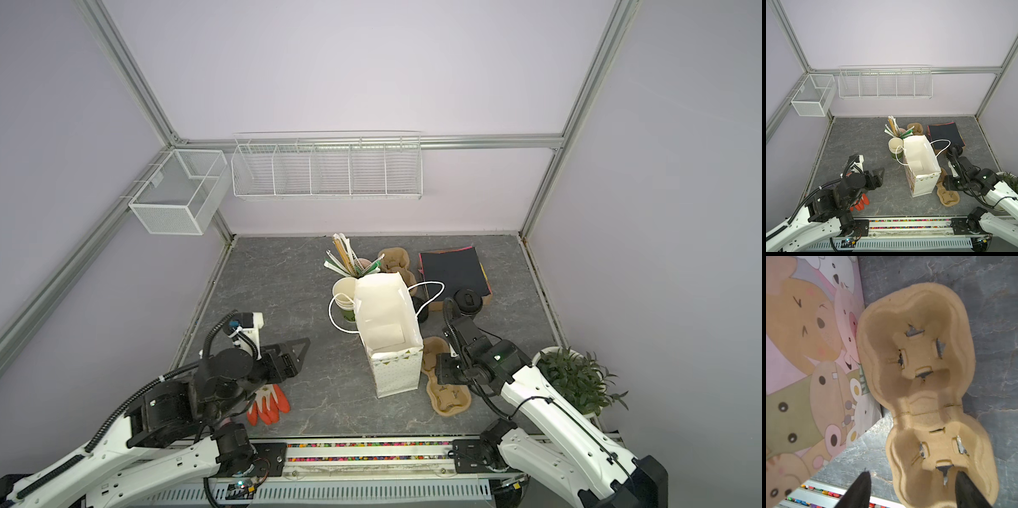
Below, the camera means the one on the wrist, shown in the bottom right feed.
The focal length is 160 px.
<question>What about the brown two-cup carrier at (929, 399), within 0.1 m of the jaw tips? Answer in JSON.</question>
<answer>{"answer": true}</answer>
